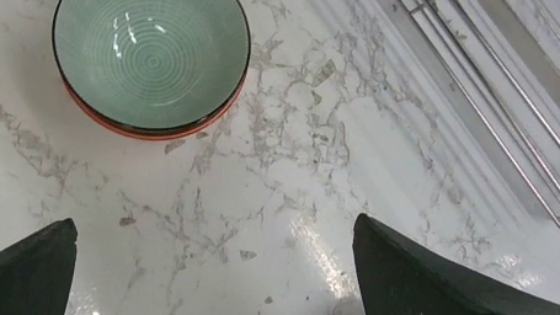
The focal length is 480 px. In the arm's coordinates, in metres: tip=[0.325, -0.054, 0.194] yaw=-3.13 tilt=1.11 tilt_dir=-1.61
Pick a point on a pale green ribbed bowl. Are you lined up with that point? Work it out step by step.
Pale green ribbed bowl: at (150, 38)
Spot straight below the gripper: (192, 256)
Offset right in the image: about -0.030 m
Offset up in the image: about 0.140 m
Image right, in the arm's axes = (cos(yaw), sin(yaw)) = (cos(-3.13), sin(-3.13)) = (-1.000, -0.012)
Image up, in the arm's axes = (-sin(yaw), cos(yaw)) = (0.012, -1.000)
Move = offset right * image right + offset up * image up = -0.030 * (-1.000, -0.012) + 0.140 * (0.012, -1.000) = (0.032, -0.140) m
Goal = tip + move = (0.325, -0.054) + (0.032, -0.140) = (0.357, -0.194) m
Length of the move = sqrt(0.032^2 + (-0.140)^2) = 0.144 m
Lined up (within 0.02 m)? 0.144 >= 0.02, so no
